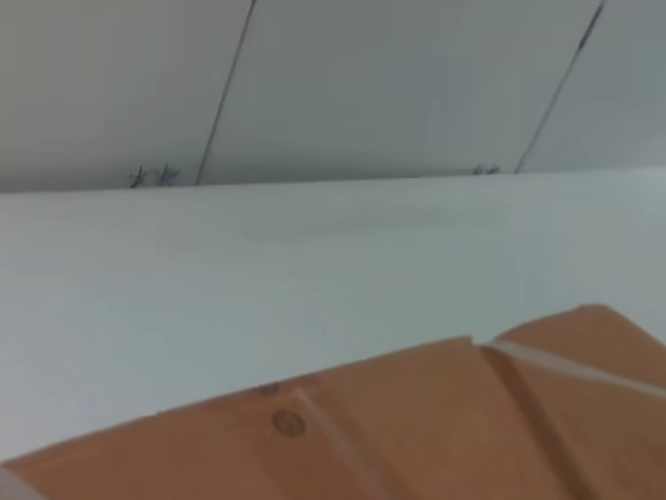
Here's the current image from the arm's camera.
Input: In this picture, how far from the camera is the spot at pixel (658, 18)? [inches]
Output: 30.4 in or so.
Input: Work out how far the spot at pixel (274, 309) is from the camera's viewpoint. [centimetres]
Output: Close to 47.2 cm.
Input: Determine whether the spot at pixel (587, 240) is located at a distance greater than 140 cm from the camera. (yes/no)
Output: no
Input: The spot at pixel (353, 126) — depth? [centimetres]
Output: Looks like 62.6 cm.
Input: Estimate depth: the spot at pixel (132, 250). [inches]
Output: Around 18.8 in.
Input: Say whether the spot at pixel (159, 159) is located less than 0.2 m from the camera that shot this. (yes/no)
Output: no
